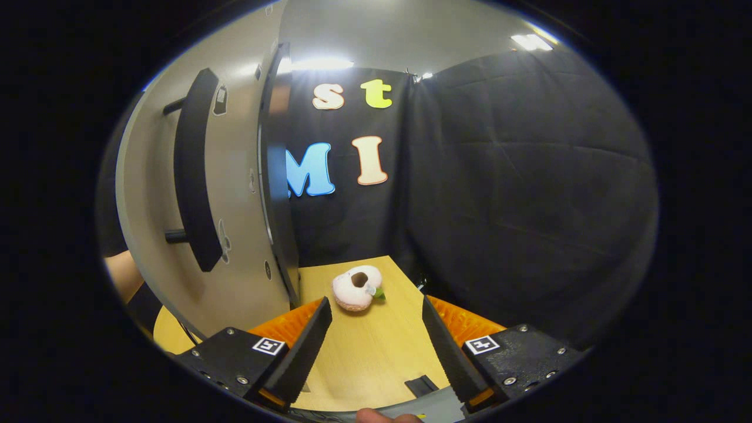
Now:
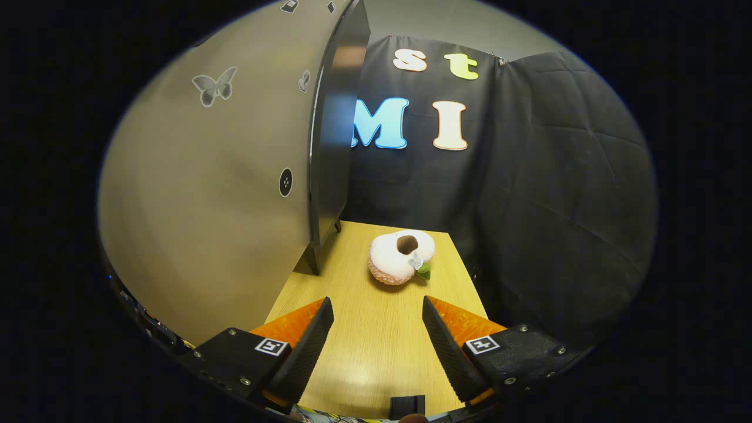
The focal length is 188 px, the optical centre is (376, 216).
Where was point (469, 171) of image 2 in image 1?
[394, 199]
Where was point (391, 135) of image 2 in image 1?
[320, 182]
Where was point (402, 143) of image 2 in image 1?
[330, 188]
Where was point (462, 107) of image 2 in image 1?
[378, 140]
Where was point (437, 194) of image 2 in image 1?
[370, 224]
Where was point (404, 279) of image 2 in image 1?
[367, 304]
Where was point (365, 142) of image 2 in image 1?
[298, 192]
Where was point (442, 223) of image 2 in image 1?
[382, 248]
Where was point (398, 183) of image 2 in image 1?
[334, 222]
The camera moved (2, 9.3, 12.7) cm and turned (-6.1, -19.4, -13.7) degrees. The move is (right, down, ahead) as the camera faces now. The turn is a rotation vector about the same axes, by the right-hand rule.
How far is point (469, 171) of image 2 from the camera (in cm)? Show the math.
Same point in image 1: (394, 199)
Lens distortion: too large to triangulate
Estimated depth ≈ 80.0 cm
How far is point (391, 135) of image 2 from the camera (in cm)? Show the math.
Same point in image 1: (320, 182)
Lens distortion: too large to triangulate
Estimated depth ≈ 76.0 cm
